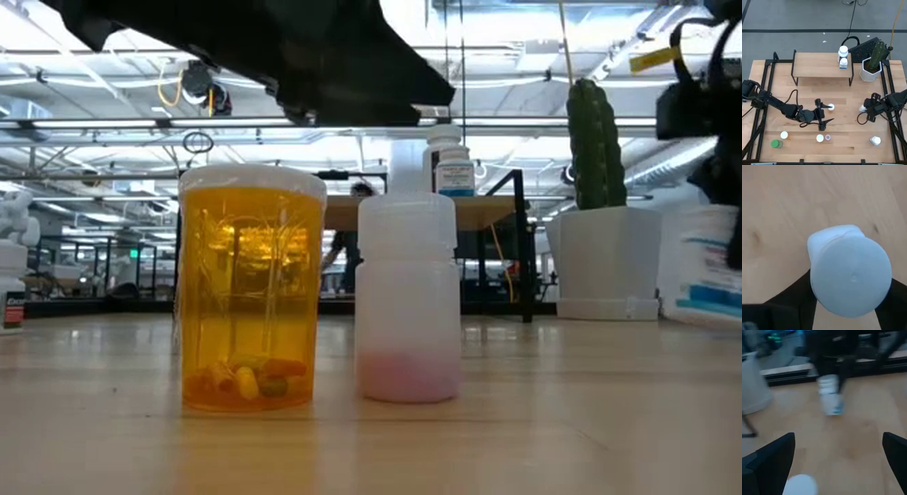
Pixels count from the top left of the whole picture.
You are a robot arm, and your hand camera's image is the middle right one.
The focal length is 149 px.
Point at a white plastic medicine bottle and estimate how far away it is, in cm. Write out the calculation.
Pixel: (849, 276)
Endpoints: (810, 274), (891, 267)
Size in pixels = sqrt((891 - 810)^2 + (274 - 267)^2) = 81 px
True size ≈ 4.0 cm
Distance from the camera = focal length * true size / size in pixels = 149 * 4.0 / 81 = 7.4 cm
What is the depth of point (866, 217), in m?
0.164
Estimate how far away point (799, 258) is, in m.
0.159
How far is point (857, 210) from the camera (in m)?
0.164
